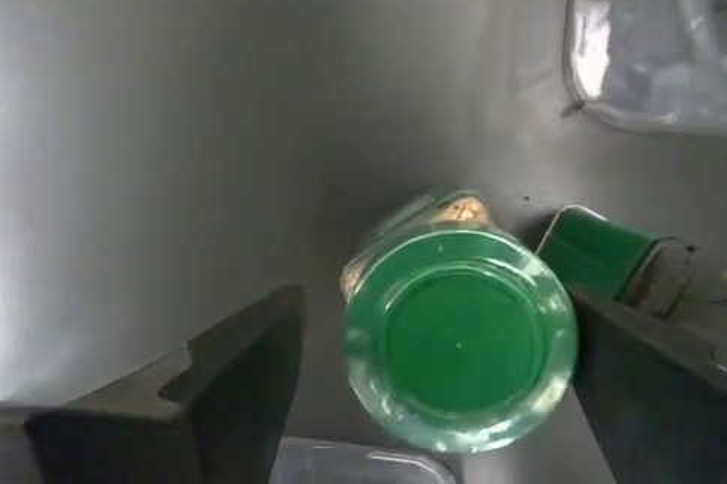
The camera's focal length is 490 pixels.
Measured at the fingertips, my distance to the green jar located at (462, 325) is 18 millimeters.
